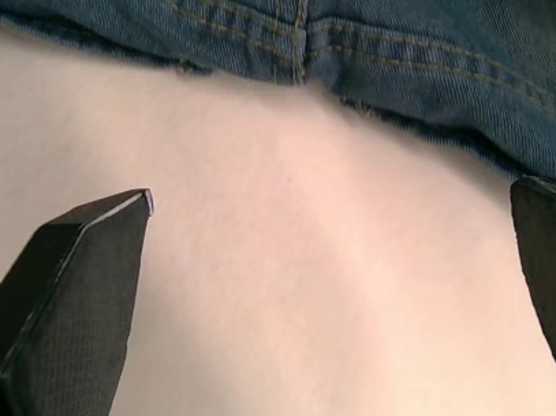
<question>How far away from the viewer does the surface at x=489, y=32 sit?</question>
<answer>About 154 mm</answer>
<question>What's the depth of the surface at x=215, y=317 in this frame?</question>
<answer>About 158 mm</answer>
<question>Estimate the distance between the camera and the surface at x=297, y=154.</question>
<answer>About 164 mm</answer>
<question>Distance of the surface at x=103, y=92 from the lens?</question>
<answer>About 159 mm</answer>
